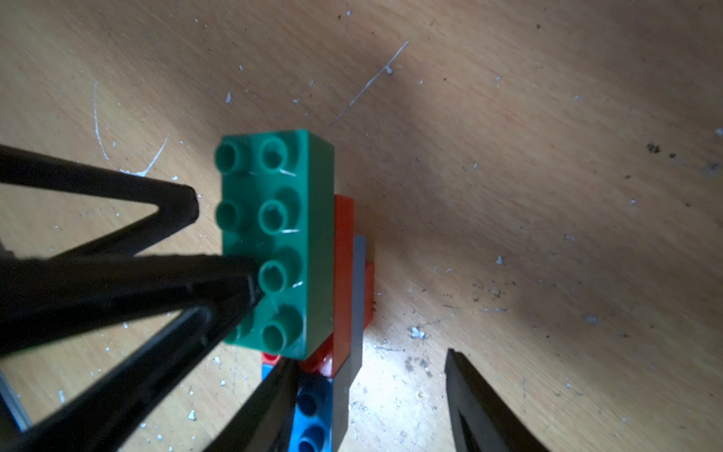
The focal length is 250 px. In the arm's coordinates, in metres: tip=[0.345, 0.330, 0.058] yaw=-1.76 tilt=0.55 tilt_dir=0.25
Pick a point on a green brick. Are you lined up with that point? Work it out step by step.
Green brick: pixel (275, 211)
Spot straight below the gripper: (387, 323)
Gap right in the image ≈ -0.020 m
Gap up in the image ≈ 0.053 m
Image right, in the arm's axes = (cos(yaw), sin(yaw)) = (cos(-1.76), sin(-1.76)) = (-0.188, -0.982)
Image up, in the arm's axes = (-sin(yaw), cos(yaw)) = (0.982, -0.188)
Move = gap right × image right + gap up × image up = -0.020 × (-0.188, -0.982) + 0.053 × (0.982, -0.188) = (0.056, 0.010) m
Target = tip + move = (0.345, 0.330) + (0.056, 0.010) = (0.401, 0.340) m
Distance to move = √(0.056² + 0.010²) = 0.057 m
Lined up (within 0.02 m)? 0.057 ≥ 0.02, so no
